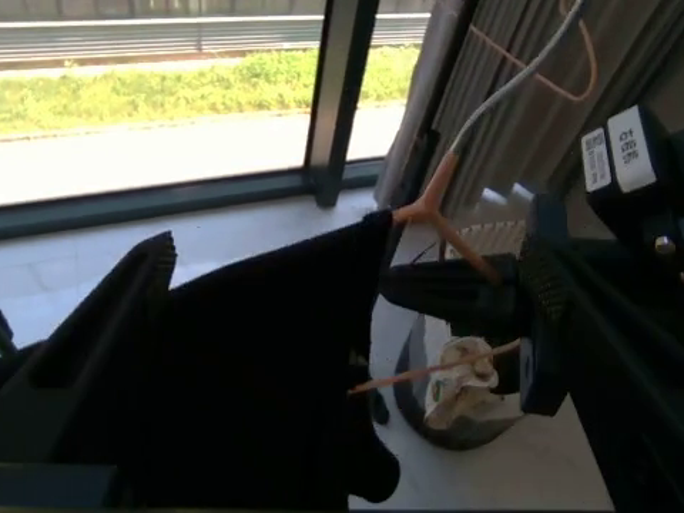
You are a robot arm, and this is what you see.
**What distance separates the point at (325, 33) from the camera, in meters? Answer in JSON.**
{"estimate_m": 1.178}

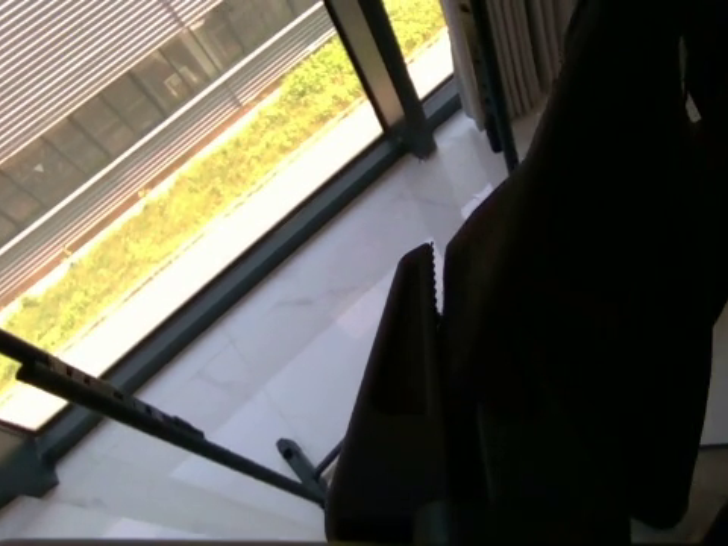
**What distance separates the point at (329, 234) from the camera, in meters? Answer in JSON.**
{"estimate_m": 1.332}

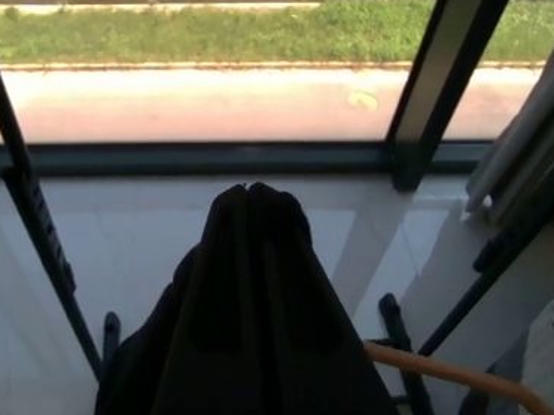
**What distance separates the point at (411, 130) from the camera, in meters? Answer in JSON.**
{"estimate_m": 1.252}

